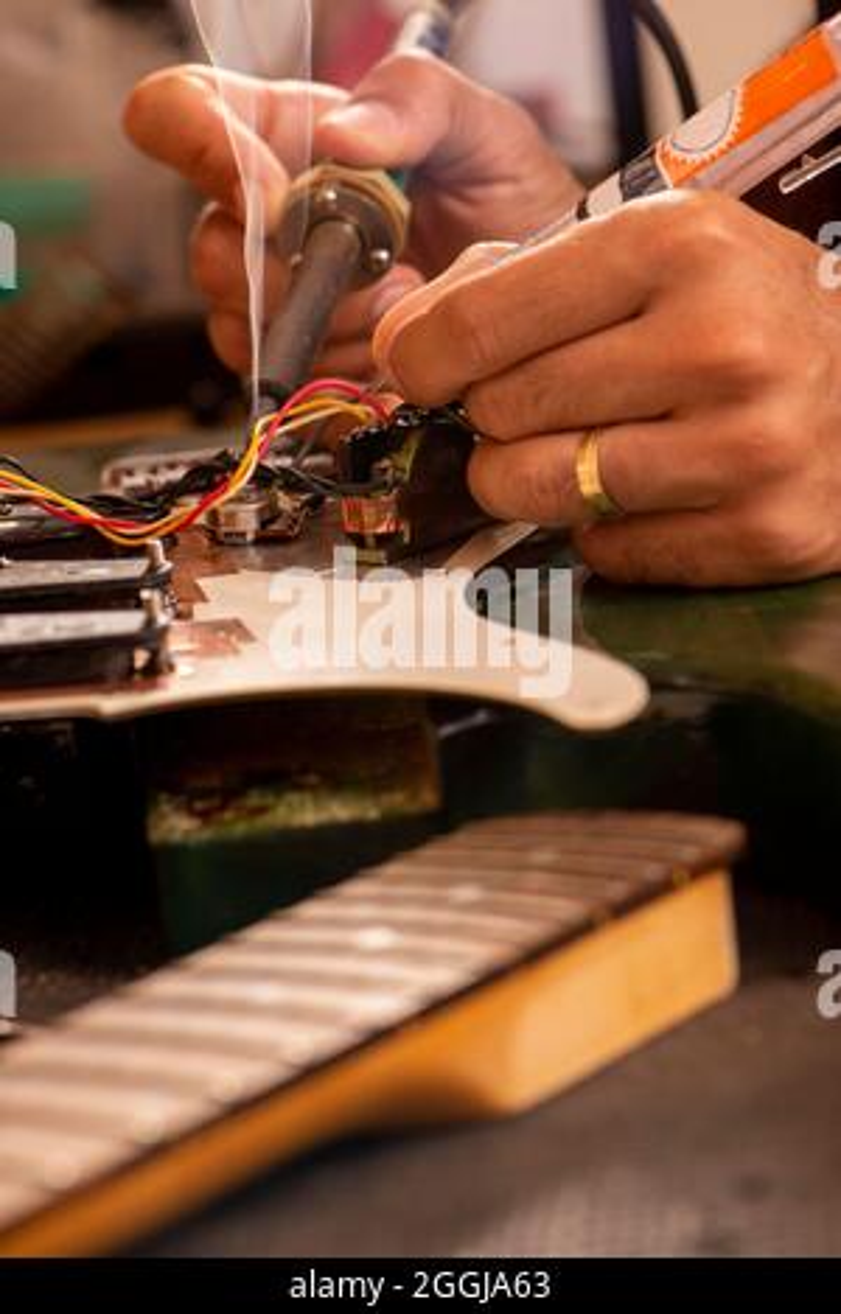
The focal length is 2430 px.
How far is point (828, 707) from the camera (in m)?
0.456
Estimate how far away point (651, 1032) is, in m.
0.392
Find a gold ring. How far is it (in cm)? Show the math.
Location: (595, 477)
Opposite edges: (584, 435), (604, 519)
Apparent size = sqrt((604 - 584)^2 + (519 - 435)^2) = 86 px
Actual size: about 1.9 cm
Distance = focal length * actual size / apparent size = 2430 * 1.9 / 86 = 53.7 cm
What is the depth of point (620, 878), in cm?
39.1
